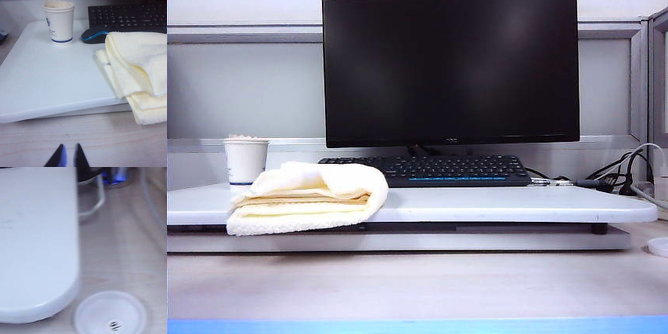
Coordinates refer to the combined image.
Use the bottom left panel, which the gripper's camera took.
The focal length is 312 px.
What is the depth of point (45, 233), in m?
0.32
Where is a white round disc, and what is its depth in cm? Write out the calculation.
Pixel: (109, 320)
Edge pixels: (73, 319), (147, 319)
Size in pixels = 147 - 73 = 74 px
Physical size ≈ 7.2 cm
Depth = focal length · physical size / size in pixels = 312 · 7.2 / 74 = 30.4 cm
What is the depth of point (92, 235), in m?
0.41
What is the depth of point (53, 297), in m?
0.26
